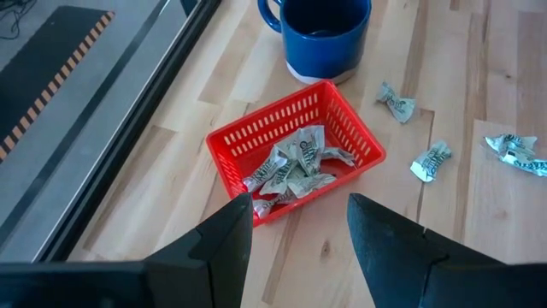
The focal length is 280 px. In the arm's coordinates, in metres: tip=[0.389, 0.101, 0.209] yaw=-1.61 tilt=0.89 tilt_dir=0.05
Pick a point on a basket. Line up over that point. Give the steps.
Basket: at (295, 151)
Spot straight below the gripper: (308, 274)
Offset right in the image ≈ -0.007 m
Offset up in the image ≈ 0.124 m
Image right, in the arm's axes = (cos(yaw), sin(yaw)) = (cos(-1.61), sin(-1.61)) = (-0.039, -0.999)
Image up, in the arm's axes = (-sin(yaw), cos(yaw)) = (0.999, -0.039)
Move = offset right · image right + offset up · image up = -0.007 · (-0.039, -0.999) + 0.124 · (0.999, -0.039) = (0.124, 0.002) m
Target = tip + move = (0.389, 0.101) + (0.124, 0.002) = (0.513, 0.103) m
Length of the move = √(0.124² + 0.002²) = 0.124 m
Lined up before moving (within 0.02 m)? 0.124 ≥ 0.02, so no
